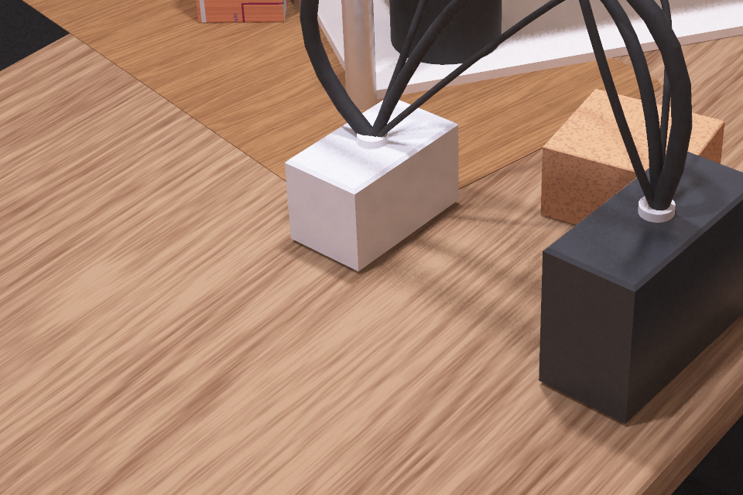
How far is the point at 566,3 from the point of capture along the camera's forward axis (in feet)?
4.022

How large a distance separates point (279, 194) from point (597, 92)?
0.209m

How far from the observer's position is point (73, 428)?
0.877 metres

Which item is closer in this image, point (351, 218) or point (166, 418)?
point (166, 418)

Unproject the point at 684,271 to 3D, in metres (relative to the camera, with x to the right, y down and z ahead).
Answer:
(0.159, 0.012, 0.848)

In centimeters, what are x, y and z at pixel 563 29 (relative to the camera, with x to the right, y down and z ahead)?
(13.7, -15.6, 119.4)

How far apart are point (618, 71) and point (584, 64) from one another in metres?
0.025

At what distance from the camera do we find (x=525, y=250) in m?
0.992

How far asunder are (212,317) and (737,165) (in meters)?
0.352

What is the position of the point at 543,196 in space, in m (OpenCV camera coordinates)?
(0.104, -0.031, 1.011)

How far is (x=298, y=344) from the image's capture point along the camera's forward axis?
92.7cm

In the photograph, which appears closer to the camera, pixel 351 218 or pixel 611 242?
pixel 611 242

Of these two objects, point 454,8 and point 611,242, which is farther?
point 454,8

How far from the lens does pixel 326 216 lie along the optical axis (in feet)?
3.185

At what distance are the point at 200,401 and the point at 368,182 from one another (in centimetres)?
16.1

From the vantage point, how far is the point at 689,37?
46.52 inches

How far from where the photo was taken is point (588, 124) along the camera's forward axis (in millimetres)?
1008

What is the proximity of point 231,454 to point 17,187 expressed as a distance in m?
0.298

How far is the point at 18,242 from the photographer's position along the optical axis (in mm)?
1017

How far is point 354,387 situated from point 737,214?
22.2 centimetres

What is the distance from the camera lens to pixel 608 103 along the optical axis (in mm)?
1028
